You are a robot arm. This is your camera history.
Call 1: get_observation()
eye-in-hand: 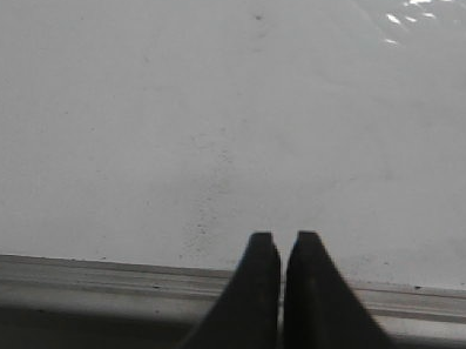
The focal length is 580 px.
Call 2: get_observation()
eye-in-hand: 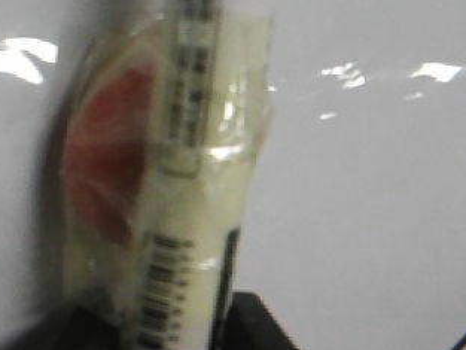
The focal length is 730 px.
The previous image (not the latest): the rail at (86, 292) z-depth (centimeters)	23
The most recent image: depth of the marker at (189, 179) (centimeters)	9
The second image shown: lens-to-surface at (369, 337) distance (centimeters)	14
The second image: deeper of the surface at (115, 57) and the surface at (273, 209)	surface at (273, 209)
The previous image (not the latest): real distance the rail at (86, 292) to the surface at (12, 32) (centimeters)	12
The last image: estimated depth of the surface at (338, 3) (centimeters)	12
